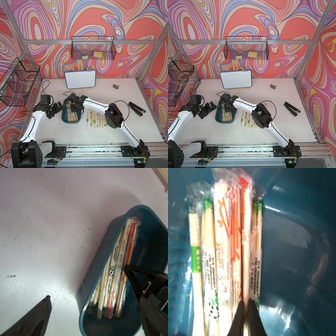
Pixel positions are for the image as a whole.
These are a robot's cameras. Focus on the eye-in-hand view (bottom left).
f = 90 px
Question: how far do the fingers have to go forward to get to the chopstick pairs at <113, 269>
I need it in cm.
Answer: approx. 11.9 centimetres

Question: Checking alignment with the chopstick pairs at <113, 269>: does the arm go left or right?
Answer: right

